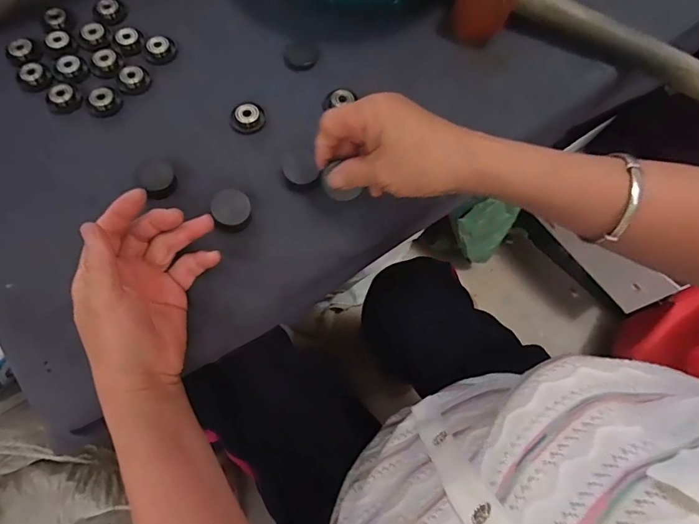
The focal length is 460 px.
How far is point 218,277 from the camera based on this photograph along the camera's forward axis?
35.9cm

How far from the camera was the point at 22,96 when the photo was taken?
42.1 cm

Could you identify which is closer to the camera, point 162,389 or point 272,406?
point 162,389

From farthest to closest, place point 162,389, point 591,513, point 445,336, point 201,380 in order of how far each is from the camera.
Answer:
point 445,336
point 201,380
point 162,389
point 591,513

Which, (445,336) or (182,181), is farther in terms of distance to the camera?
(445,336)

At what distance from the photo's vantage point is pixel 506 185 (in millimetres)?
299

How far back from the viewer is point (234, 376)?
469mm

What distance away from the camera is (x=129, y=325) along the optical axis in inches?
11.36

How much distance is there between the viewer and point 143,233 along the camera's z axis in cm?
33.1

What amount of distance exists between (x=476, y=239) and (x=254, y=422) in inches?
20.54

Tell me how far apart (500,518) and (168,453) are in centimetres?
19.5

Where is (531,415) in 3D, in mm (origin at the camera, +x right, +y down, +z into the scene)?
(97, 82, 255)

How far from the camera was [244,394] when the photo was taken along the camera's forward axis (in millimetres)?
472

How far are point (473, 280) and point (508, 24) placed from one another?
0.509 m

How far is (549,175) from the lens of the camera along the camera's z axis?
0.994 ft

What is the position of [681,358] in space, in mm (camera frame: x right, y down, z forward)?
(489, 143, 720)

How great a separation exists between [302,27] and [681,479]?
471mm

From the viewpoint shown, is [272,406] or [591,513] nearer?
[591,513]

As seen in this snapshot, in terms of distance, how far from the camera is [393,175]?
0.310m

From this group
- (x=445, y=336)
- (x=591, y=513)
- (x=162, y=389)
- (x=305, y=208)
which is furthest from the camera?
(x=445, y=336)

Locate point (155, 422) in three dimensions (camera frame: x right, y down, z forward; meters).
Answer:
(-0.124, 0.102, 0.285)

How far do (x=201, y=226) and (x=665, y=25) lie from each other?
627mm

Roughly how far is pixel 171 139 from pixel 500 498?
38.6 cm
